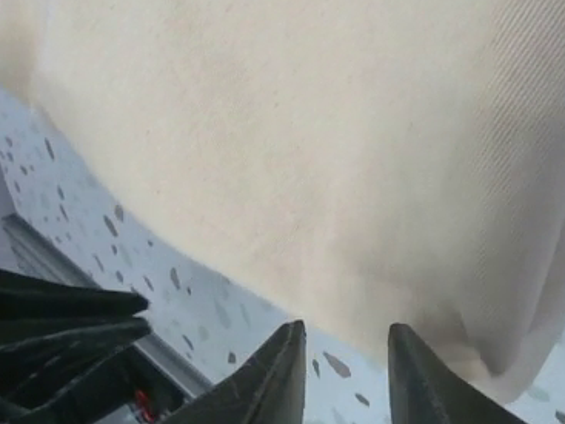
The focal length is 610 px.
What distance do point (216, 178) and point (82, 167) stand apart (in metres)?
0.345

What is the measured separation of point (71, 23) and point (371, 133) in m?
0.131

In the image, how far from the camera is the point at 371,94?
5.57 inches

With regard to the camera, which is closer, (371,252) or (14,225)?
(371,252)

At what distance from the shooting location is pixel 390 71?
0.135m

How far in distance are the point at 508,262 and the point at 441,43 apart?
1.88 inches

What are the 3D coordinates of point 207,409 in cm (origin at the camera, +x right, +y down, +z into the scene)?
(-1.1, 3.0, 9.1)

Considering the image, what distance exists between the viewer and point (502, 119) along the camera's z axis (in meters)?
0.114

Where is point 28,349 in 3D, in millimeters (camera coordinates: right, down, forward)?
(-128, 70, 316)

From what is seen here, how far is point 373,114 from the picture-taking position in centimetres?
14.3

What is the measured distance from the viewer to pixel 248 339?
399 millimetres

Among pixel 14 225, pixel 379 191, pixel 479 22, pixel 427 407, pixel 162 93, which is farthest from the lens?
pixel 14 225

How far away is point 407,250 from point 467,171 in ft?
0.098

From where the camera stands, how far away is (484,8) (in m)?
0.110

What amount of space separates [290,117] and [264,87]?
11mm

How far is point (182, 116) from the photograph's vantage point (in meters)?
0.196

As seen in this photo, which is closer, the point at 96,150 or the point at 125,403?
the point at 96,150

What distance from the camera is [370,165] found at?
0.149 metres

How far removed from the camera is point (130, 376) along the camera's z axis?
0.595 m

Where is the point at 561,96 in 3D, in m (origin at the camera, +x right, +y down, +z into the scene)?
(0.051, -0.021, 0.108)

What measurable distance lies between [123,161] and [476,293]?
0.457ft

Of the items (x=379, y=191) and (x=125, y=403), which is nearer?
(x=379, y=191)

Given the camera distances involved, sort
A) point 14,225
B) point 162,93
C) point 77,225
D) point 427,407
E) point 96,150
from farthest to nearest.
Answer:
point 14,225 > point 77,225 > point 96,150 > point 162,93 > point 427,407
